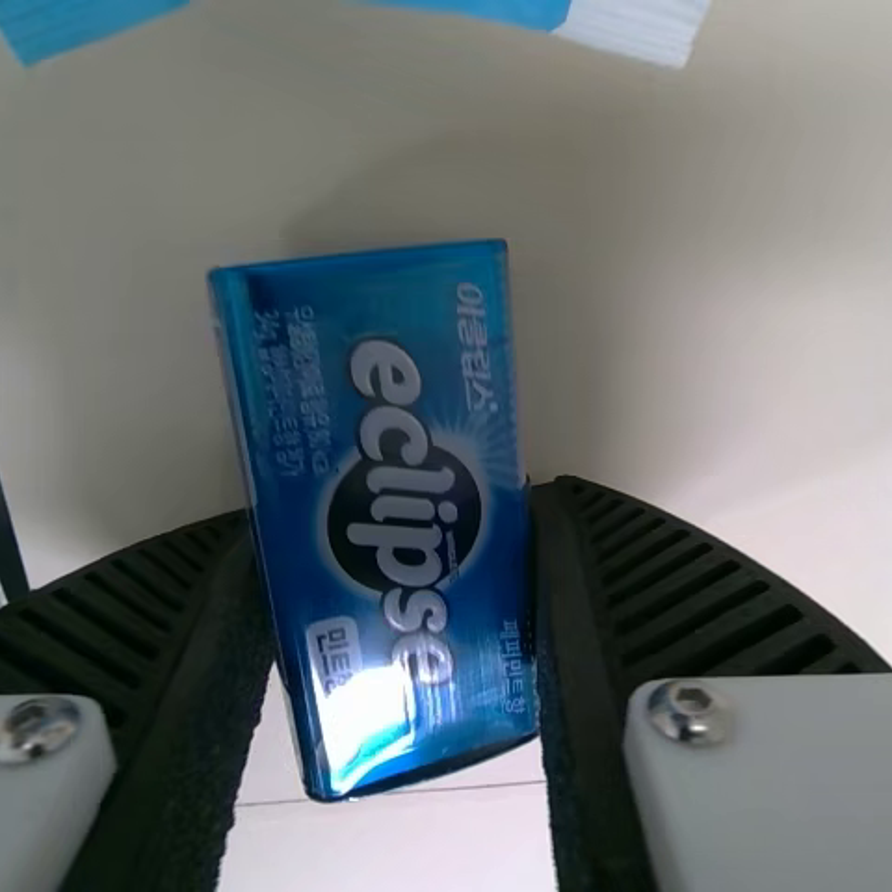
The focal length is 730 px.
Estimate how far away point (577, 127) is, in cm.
10.9
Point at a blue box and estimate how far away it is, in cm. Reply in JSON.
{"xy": [368, 363], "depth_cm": 9.0}
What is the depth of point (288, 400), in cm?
8.9
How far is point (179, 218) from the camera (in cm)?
10.8
